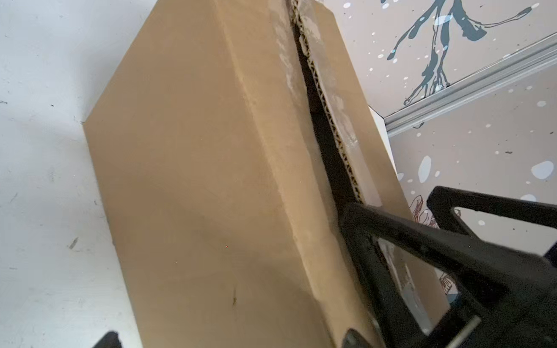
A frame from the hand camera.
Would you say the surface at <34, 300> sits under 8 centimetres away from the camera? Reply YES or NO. NO
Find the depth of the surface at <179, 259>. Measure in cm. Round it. Roughly 16 centimetres
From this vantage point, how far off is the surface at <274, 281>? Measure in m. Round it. Roughly 0.12 metres
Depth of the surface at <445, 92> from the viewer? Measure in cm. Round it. Roughly 79 centimetres
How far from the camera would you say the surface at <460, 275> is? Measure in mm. Roughly 108 millimetres
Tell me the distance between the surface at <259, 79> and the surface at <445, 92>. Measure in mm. Roughly 801 millimetres
